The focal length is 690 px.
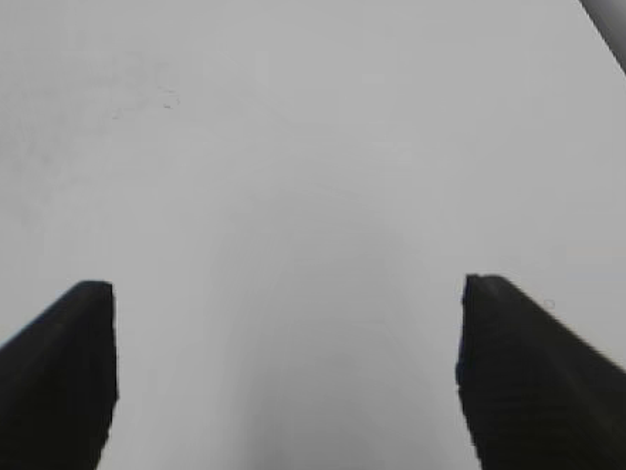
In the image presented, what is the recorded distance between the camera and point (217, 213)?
0.455 metres

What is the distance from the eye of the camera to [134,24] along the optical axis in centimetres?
55.7

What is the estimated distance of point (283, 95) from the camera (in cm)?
51.3

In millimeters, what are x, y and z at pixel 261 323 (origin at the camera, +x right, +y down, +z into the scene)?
(-30, 51, 412)

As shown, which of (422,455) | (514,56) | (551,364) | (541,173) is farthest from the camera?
(514,56)

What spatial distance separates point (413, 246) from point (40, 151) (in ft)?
0.872

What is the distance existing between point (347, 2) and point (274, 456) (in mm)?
371

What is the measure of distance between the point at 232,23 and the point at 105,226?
21.1 cm

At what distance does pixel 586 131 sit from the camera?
49.1 centimetres

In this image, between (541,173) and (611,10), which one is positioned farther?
(611,10)

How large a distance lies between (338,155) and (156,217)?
0.131m

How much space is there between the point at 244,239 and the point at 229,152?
0.240 feet

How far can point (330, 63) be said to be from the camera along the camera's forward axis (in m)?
0.532

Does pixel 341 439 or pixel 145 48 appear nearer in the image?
pixel 341 439

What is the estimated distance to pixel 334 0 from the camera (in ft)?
1.879

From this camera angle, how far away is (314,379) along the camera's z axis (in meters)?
0.393

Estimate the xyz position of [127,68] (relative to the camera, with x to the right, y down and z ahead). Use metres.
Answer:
(-0.144, -0.128, 0.529)

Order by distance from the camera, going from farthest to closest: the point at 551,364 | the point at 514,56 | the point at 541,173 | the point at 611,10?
the point at 611,10
the point at 514,56
the point at 541,173
the point at 551,364

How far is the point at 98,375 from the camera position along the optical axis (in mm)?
110

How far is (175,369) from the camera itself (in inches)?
15.59

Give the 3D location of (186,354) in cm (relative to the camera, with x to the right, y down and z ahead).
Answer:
(-7.2, 6.8, 40.1)

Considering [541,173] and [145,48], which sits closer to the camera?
[541,173]

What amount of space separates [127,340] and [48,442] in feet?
1.062
